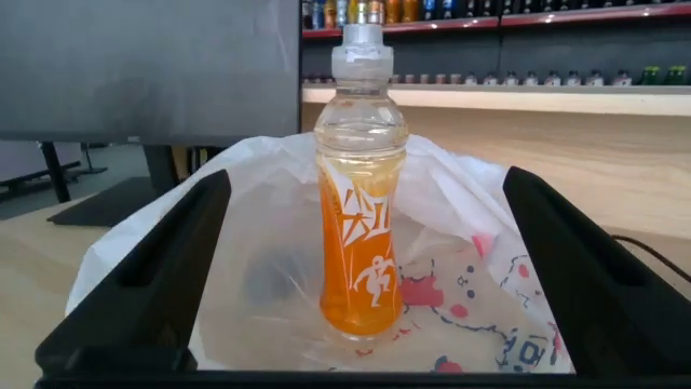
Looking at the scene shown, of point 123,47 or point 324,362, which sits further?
point 123,47

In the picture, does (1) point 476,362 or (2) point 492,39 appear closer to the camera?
(1) point 476,362

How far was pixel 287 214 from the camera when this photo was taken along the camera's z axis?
30.3cm

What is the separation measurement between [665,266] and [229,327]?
44.6cm

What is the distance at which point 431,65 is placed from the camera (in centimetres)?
182.4

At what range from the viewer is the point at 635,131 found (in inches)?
16.29

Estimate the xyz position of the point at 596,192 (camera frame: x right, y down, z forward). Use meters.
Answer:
(0.328, -0.003, 0.456)

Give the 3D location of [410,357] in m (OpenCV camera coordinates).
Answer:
(0.051, 0.123, 0.268)

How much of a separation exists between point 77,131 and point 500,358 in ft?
2.126

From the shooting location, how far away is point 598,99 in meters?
0.342

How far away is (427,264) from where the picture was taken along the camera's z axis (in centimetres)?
34.7

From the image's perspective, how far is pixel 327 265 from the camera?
256 mm

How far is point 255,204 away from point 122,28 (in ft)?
1.384

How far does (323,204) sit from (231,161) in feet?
0.229

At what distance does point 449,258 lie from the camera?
343mm

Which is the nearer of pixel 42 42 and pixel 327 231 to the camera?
pixel 327 231

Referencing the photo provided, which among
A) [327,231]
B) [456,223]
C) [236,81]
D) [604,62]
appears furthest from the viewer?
[604,62]

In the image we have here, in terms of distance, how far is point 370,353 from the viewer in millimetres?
270

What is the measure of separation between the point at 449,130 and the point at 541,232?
0.424 meters

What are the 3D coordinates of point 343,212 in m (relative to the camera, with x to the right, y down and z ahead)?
(0.000, 0.011, 0.229)

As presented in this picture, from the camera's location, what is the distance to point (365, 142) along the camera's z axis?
212mm

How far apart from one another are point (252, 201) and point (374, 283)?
112 millimetres

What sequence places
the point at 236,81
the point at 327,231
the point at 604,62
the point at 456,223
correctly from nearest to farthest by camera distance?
1. the point at 327,231
2. the point at 456,223
3. the point at 236,81
4. the point at 604,62
